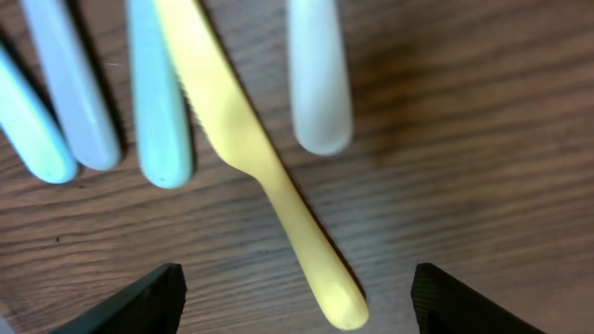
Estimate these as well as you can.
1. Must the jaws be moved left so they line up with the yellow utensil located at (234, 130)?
Yes
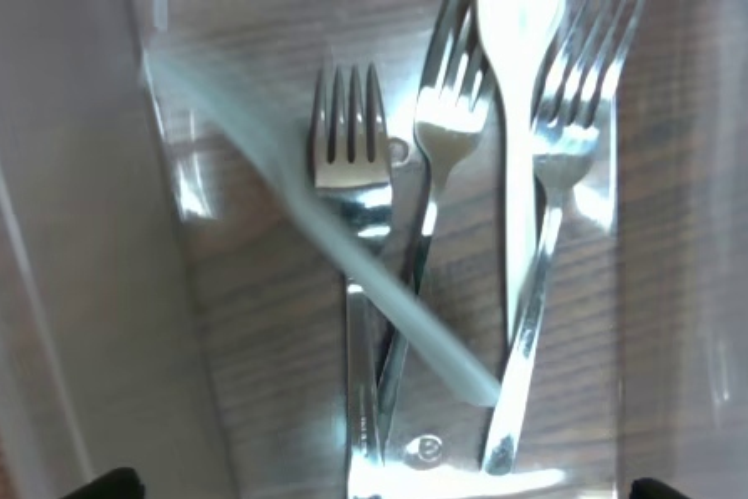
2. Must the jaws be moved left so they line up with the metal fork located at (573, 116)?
No
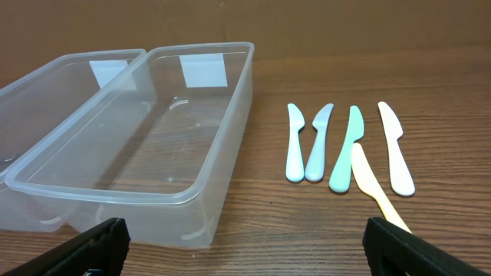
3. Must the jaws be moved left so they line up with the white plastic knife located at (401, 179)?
No
